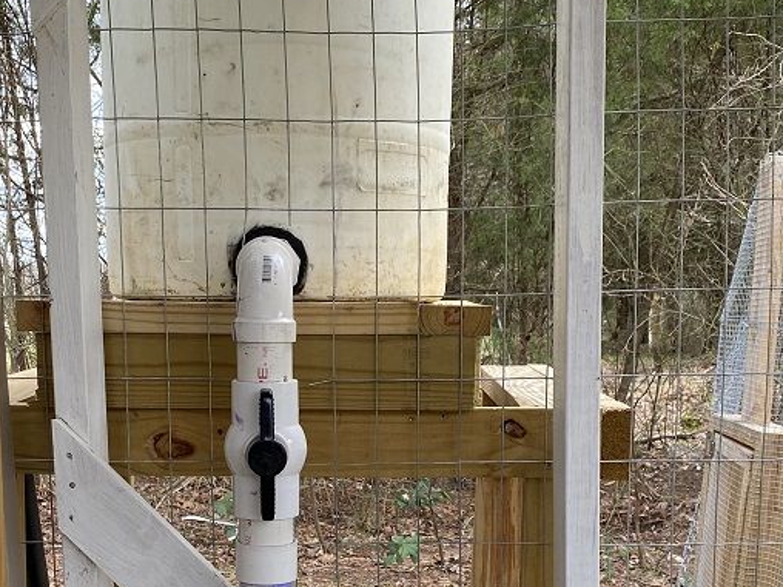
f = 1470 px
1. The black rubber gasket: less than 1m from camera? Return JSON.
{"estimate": false}
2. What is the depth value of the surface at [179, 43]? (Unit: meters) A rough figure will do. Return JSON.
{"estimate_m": 1.6}
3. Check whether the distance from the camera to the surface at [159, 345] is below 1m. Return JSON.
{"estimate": false}
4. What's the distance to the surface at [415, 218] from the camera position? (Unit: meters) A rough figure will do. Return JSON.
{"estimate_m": 1.7}
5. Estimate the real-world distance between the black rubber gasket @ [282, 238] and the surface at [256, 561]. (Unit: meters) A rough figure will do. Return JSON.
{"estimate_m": 0.4}
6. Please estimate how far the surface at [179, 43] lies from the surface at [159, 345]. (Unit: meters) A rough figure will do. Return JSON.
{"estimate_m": 0.3}
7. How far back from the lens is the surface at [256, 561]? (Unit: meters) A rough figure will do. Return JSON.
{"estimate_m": 1.6}
